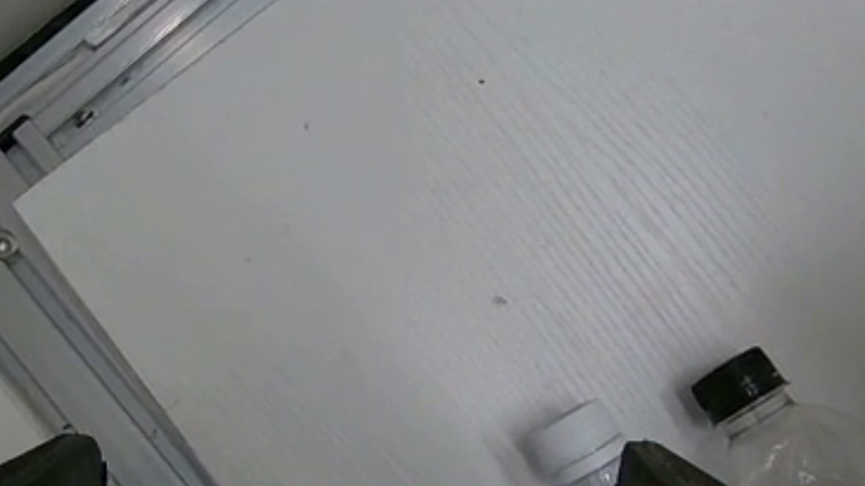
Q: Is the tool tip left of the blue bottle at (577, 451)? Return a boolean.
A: True
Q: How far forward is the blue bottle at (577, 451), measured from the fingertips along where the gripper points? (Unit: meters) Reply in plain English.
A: The approach depth from the fingertips to the blue bottle at (577, 451) is about 0.096 meters.
